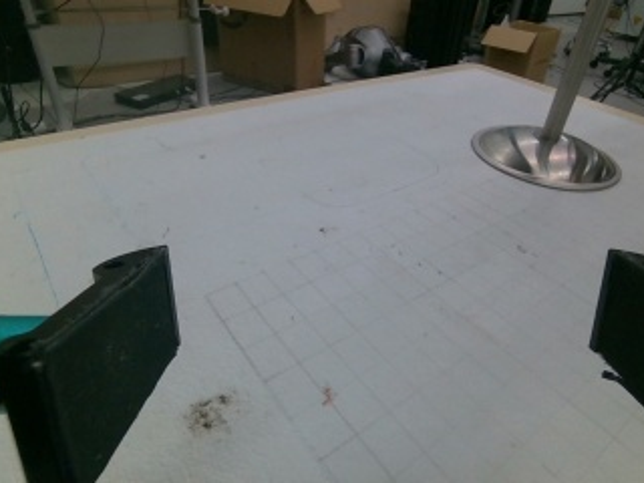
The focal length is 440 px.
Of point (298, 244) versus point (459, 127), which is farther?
point (459, 127)

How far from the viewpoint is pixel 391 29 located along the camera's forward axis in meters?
3.13

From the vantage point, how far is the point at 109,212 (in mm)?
328

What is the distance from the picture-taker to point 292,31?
2.10 metres

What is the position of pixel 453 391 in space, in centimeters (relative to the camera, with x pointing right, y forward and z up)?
(6.6, 21.5, -7.5)

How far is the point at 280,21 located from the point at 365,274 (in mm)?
2126

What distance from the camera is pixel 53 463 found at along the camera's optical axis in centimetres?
5.9

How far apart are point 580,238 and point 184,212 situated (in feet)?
1.00

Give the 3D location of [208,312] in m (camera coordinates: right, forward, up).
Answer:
(-0.064, 0.251, -0.041)

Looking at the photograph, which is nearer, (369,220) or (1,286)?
(1,286)

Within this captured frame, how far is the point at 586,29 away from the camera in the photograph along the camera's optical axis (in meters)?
0.37

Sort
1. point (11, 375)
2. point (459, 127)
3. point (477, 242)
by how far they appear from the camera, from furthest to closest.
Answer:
point (459, 127) > point (477, 242) > point (11, 375)

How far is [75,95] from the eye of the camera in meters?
2.23

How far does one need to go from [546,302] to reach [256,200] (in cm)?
22.1

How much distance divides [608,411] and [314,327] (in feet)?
0.51

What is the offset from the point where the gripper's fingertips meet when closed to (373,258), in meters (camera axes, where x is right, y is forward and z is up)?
(0.021, 0.184, -0.004)

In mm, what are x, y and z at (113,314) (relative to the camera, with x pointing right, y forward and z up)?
(-34, 72, -12)

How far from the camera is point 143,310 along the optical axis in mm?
82

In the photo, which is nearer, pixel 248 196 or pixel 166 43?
pixel 248 196

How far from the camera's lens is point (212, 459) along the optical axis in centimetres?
18.5

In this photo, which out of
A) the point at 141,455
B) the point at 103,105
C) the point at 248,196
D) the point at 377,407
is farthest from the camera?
the point at 103,105

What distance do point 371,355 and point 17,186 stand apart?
12.14 inches

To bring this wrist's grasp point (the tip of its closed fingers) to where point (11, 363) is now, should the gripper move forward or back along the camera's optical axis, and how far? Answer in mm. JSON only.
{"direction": "back", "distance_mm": 58}

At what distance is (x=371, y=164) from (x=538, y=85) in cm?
41.3

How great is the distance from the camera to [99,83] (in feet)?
7.49

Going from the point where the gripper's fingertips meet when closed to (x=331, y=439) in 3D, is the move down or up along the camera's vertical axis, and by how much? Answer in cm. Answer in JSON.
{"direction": "down", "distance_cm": 8.1}

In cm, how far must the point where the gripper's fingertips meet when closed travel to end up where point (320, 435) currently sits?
11.5
